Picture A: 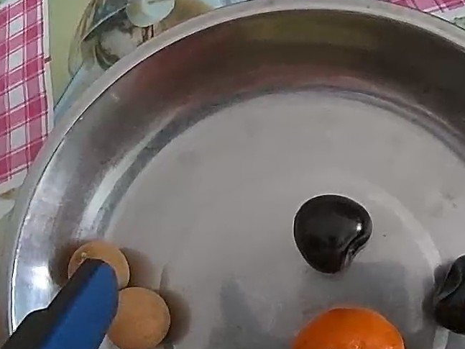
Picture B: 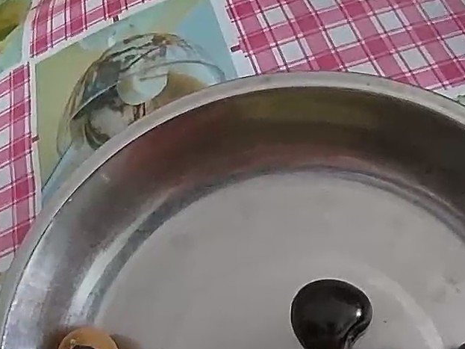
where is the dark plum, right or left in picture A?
Right
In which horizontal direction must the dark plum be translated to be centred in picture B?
Left
